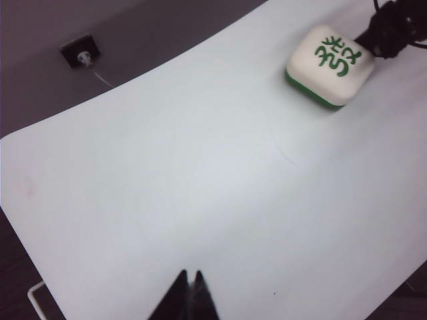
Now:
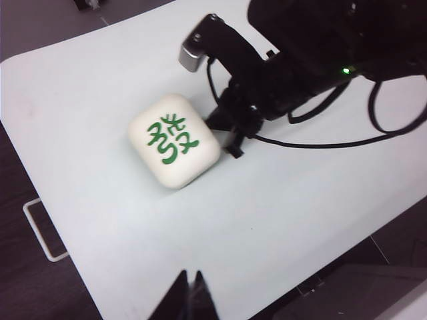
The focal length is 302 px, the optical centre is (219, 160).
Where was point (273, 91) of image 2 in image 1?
moved
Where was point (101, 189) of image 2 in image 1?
[109, 267]
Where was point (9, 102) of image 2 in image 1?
[7, 183]
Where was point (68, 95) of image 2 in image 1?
[68, 168]
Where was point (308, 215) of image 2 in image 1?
[334, 270]
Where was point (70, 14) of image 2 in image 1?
[63, 73]
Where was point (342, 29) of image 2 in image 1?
moved
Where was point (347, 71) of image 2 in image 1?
moved
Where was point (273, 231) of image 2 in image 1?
[298, 292]
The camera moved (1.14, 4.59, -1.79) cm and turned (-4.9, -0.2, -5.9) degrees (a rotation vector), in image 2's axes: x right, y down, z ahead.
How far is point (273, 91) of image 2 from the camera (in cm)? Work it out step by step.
Same point in image 1: it moved, so can't triangulate
Depth: about 29.0 cm
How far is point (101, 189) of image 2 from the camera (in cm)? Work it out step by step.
Same point in image 1: (109, 267)
Lens distortion: small
Without the rotation = (109, 267) rotated by (4.9, 0.2, 5.9) degrees = (104, 227)
Shift in y = 227 - 189 = 38 px
Pixels from centre = 227 - 160 = 67 px
Depth = (focal length * move down - pixels from centre * move ahead) / shift = (302 * 4.59 - 67 * (-1.79)) / 38 = (1386.18 - (-119.93)) / 38 = 1506.11 / 38 = 39.6 cm
